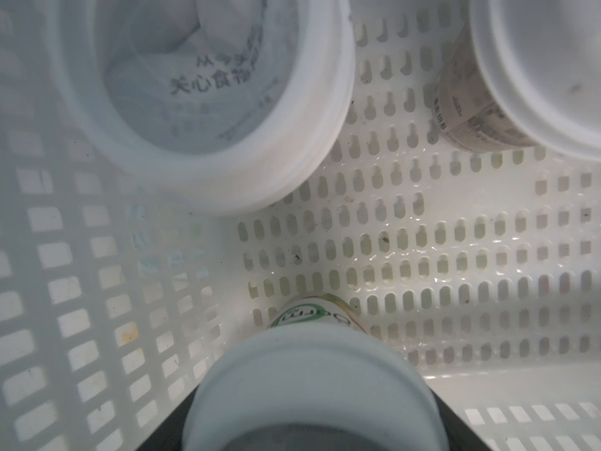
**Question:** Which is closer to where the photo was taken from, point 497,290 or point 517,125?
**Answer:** Point 517,125 is nearer.

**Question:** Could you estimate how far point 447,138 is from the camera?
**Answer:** Roughly 121 millimeters from the viewpoint.

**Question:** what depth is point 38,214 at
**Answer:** That's 78 millimeters.

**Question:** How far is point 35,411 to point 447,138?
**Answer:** ~177 millimeters

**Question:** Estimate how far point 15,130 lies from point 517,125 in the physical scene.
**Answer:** They're about 138 millimeters apart.

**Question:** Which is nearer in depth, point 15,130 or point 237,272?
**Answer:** Point 15,130 is nearer.

